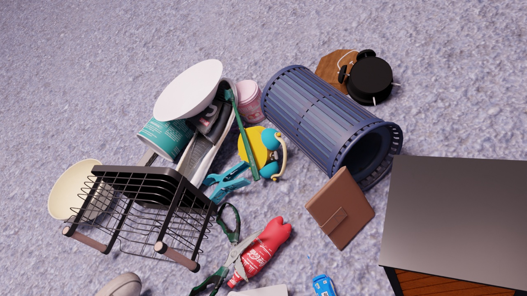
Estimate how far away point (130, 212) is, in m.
0.622
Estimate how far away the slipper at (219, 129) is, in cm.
77.6
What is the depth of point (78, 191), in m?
0.818
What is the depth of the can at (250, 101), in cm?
81.9
